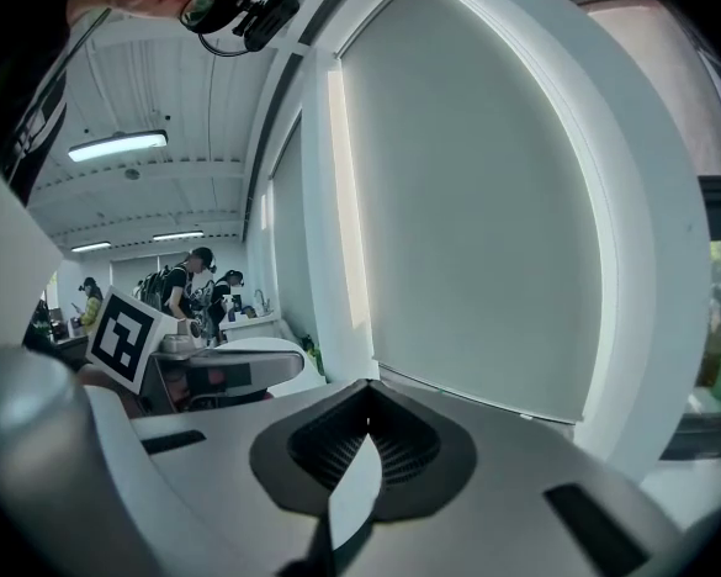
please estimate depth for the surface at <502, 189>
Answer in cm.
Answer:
33.2 centimeters
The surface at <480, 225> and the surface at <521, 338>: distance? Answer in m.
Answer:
0.287 meters
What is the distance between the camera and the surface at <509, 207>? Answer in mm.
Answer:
327 millimeters
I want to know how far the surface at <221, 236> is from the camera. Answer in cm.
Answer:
347.8 centimeters
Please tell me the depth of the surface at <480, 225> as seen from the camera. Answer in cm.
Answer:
39.1 centimeters
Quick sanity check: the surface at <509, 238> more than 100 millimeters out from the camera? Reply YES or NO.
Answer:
YES
